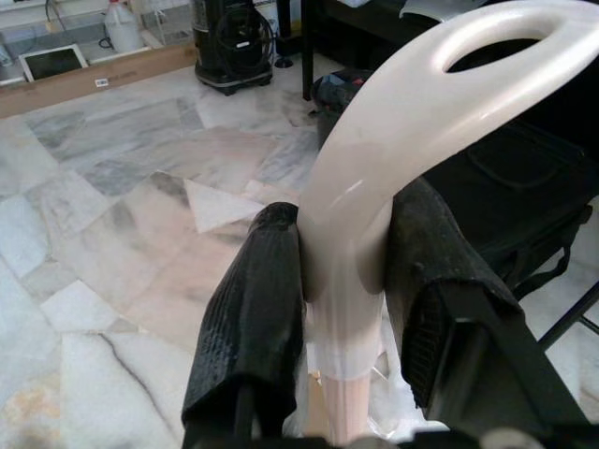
the point at (329,320) distance to camera	9.2 cm
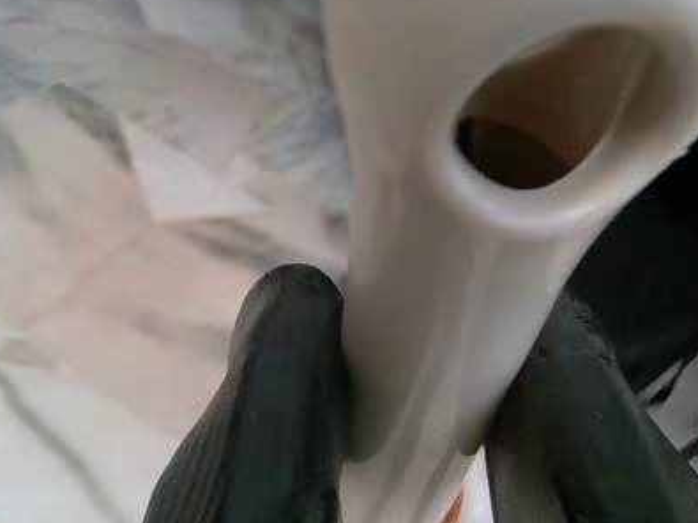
the point at (361,377) distance to camera	8.2 cm
